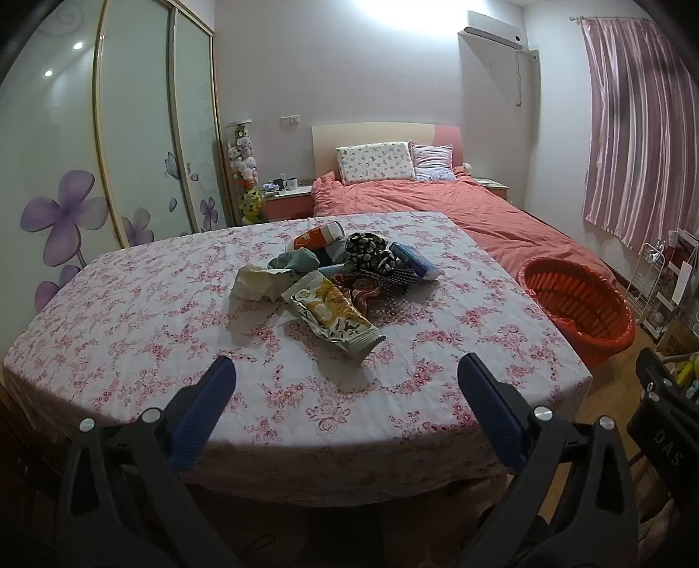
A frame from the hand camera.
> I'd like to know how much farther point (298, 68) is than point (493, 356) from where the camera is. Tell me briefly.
Close to 158.5 centimeters.
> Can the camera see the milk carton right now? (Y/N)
N.
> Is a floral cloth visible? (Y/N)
Y.
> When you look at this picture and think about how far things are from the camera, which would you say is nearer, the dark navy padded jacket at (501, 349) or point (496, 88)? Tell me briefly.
I can't see the dark navy padded jacket here.
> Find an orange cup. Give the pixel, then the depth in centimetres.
(317, 236), 42.2 centimeters
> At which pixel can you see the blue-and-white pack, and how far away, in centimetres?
(415, 262), 37.5 centimeters
